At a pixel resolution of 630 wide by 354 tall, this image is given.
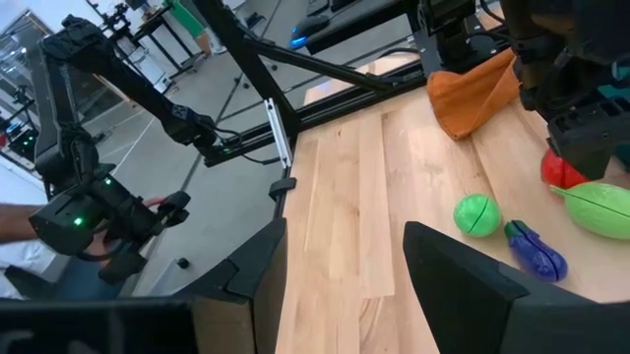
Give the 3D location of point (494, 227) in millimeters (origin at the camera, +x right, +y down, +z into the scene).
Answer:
(207, 54, 358)

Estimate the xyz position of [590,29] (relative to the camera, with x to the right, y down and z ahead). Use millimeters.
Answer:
(170, -92, 193)

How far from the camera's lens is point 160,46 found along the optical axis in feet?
16.43

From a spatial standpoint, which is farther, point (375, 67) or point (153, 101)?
point (375, 67)

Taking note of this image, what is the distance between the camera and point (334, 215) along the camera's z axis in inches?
20.51

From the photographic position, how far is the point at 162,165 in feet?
10.98

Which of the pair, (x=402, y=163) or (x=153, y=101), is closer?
(x=402, y=163)

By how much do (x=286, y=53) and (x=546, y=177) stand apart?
479 mm

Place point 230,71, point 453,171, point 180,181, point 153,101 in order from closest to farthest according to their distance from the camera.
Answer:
1. point 453,171
2. point 153,101
3. point 180,181
4. point 230,71

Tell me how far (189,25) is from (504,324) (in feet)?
18.89

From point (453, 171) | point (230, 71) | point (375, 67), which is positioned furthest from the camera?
point (230, 71)

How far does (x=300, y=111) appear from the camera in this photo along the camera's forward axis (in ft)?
2.50

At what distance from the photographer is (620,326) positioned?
0.137ft

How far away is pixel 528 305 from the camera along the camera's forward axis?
5.7 centimetres

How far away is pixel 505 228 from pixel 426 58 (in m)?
0.41

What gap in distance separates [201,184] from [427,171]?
2.45 m

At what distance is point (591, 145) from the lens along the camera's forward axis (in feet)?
0.81

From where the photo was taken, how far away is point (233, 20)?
58.0 centimetres

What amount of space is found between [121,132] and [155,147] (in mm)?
1722

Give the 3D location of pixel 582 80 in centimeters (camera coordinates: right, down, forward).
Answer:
(23.2, -8.6, 27.1)

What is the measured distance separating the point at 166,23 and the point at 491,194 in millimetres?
5685

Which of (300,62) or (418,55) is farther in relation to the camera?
(418,55)

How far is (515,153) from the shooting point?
43.0cm
